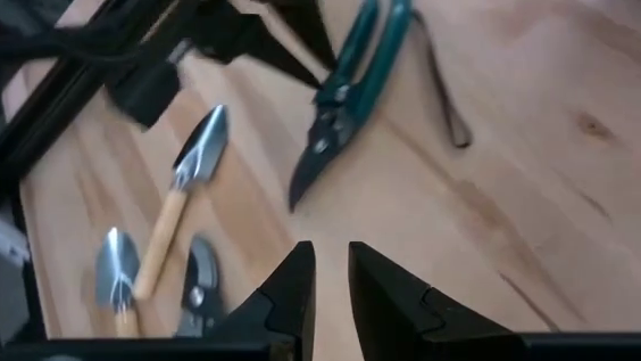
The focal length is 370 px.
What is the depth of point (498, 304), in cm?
19.0
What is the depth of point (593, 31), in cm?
19.7
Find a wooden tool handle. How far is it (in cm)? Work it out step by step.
Location: (166, 223)
Edges: (139, 300), (178, 192)
Size in the image = √((178 - 139)² + (300 - 192)²) = 115 px
Actual size ≈ 9.3 cm
Depth = focal length × actual size / size in the image = 370 × 9.3 / 115 = 29.9 cm
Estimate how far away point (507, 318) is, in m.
0.186
